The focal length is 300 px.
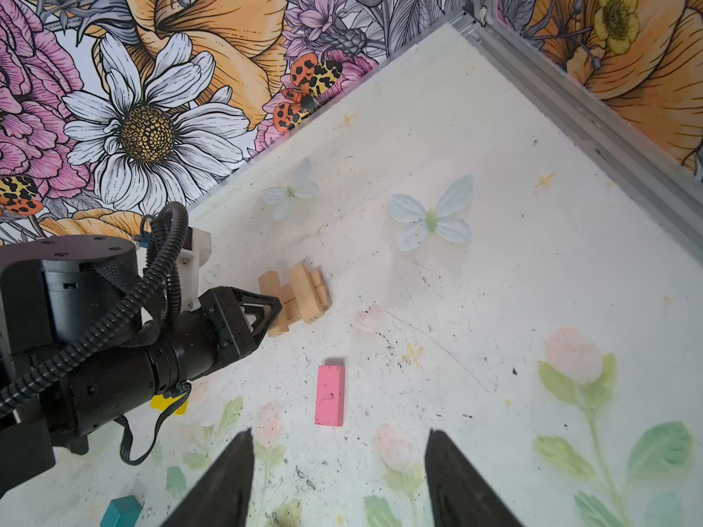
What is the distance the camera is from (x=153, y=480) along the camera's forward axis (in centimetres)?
39.3

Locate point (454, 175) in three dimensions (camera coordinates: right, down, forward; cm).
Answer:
(13.0, -10.3, 38.4)

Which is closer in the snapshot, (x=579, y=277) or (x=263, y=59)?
(x=579, y=277)

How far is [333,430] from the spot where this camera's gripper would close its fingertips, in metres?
0.264

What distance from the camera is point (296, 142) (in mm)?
535

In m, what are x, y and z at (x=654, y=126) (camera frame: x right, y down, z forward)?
(0.329, -0.139, 0.344)

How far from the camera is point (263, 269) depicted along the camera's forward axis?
17.92 inches

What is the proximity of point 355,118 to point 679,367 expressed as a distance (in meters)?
0.469

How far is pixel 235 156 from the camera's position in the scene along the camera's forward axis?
0.588 metres

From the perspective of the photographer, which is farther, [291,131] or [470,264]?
[291,131]

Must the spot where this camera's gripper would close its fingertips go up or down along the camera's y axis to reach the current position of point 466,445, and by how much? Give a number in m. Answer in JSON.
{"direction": "down", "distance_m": 0.105}

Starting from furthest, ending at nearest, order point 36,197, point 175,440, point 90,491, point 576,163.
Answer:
point 36,197, point 90,491, point 175,440, point 576,163

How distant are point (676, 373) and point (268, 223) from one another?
488mm

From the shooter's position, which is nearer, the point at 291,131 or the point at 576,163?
the point at 576,163

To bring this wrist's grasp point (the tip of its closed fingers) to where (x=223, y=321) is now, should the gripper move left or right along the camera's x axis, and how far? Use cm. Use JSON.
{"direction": "left", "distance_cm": 11.1}

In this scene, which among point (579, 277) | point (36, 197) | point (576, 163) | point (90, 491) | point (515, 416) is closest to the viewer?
point (515, 416)

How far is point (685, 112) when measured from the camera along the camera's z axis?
311 mm

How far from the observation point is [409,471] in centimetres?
28.3

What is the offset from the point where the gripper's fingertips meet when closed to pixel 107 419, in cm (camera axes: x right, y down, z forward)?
(-16.1, 4.4, 9.8)

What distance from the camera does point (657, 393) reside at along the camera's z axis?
0.241 metres

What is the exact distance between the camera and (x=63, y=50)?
38.9 centimetres

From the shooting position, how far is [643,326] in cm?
26.0

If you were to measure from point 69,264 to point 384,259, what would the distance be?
297mm

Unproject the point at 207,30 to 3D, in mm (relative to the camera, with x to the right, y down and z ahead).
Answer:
(-205, -308, 427)

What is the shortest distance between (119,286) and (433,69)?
487 mm

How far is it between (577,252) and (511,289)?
0.222 feet

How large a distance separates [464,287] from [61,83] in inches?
23.65
